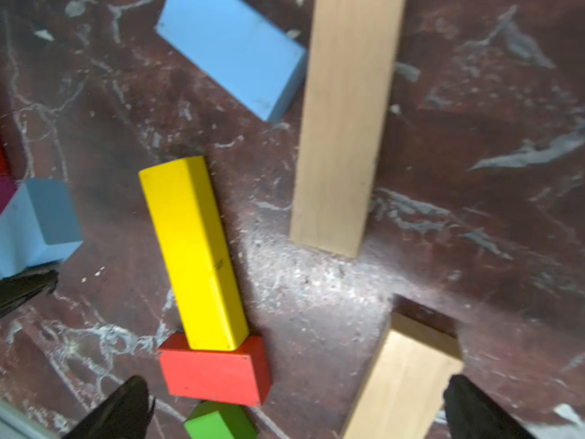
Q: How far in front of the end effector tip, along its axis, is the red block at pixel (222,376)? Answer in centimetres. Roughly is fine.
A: It's 5 cm.
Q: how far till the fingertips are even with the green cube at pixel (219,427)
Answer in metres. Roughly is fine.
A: Roughly 0.04 m ahead of the tips.
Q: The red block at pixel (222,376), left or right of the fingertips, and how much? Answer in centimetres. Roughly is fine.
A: Roughly 4 cm left for the red block at pixel (222,376).
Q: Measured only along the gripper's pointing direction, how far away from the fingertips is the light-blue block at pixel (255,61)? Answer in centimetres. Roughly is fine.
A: Close to 6 cm.
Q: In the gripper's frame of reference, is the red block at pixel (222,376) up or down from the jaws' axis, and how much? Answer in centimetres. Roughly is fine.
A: In the gripper's own frame, the vertical correction needed to align with the red block at pixel (222,376) is 5 cm down.
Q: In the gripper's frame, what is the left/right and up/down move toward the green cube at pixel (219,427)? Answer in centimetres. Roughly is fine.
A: In the tool frame, pointing the fingers straight at the green cube at pixel (219,427) calls for a shift of 4 cm left and 9 cm down.
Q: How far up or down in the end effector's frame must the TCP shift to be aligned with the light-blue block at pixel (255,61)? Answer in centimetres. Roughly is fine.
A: In the gripper frame, the vertical correction needed to align with the light-blue block at pixel (255,61) is 9 cm up.
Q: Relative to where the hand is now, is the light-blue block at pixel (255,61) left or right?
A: I'd say left.
